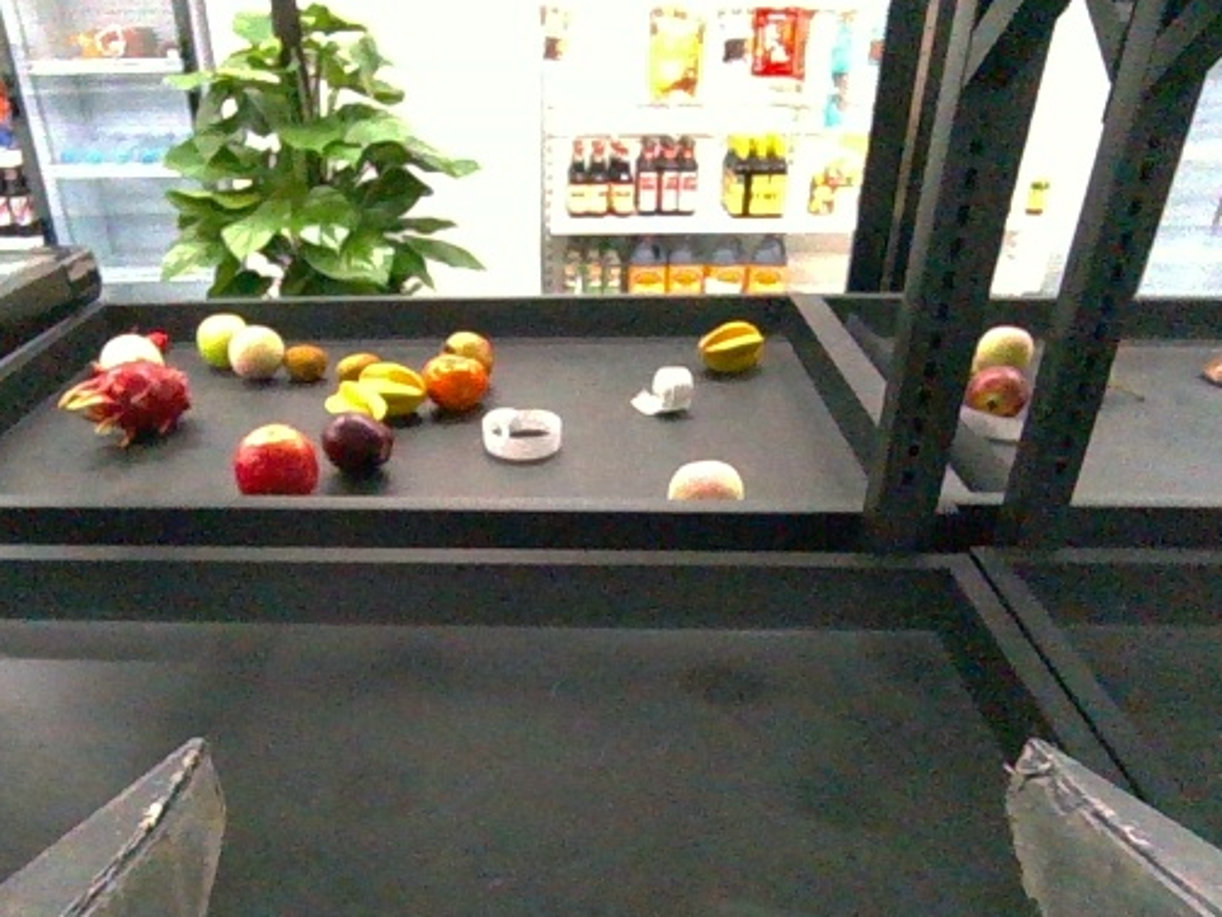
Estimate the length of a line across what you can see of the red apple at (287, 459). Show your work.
Physical span ≈ 8.9 cm
Endpoints: (236, 459), (316, 459)
Span in the image = 316 - 236 = 80 px
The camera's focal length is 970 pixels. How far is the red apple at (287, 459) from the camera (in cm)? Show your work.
Distance = focal length × physical span / span in the image = 970 × 8.9 / 80 = 107.9 cm
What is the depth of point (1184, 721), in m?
0.763
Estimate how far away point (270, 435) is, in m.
1.103
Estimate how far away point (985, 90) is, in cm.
69.5
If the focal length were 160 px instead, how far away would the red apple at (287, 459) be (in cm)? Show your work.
Distance = focal length × physical span / span in the image = 160 × 8.9 / 80 = 17.8 cm
